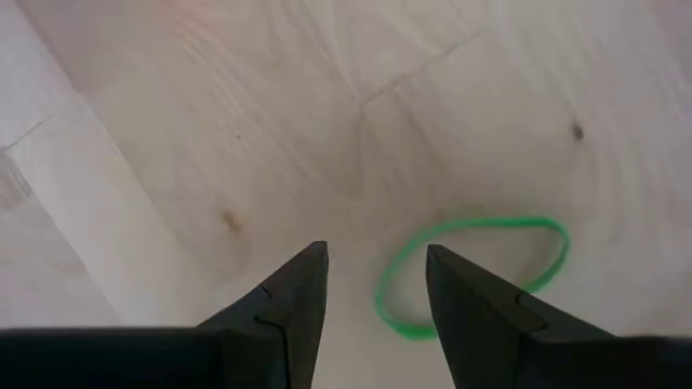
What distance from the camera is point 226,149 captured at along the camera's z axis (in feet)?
0.442

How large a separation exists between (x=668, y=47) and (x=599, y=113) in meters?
0.027

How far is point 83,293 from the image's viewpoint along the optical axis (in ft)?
0.510

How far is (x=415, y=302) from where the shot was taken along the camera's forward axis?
0.437ft

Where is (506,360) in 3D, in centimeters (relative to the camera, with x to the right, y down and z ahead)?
(2.9, 3.0, 6.4)

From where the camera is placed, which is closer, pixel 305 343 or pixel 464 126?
pixel 305 343

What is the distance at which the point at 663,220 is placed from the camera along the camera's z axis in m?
0.116

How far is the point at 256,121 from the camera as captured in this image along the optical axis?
13.1 cm

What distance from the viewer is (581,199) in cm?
11.9

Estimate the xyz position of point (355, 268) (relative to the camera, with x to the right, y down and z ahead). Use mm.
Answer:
(3, 28, 135)

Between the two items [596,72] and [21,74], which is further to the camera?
[21,74]

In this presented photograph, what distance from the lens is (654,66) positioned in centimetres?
11.0

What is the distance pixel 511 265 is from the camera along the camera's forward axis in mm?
126

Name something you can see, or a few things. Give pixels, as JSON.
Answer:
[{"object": "single green rubber band", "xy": [497, 223]}]

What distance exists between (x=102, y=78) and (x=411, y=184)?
0.420 feet

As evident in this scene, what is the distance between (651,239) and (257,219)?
0.459 feet

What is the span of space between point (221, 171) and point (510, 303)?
11.0 cm

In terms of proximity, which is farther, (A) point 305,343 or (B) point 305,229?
(B) point 305,229
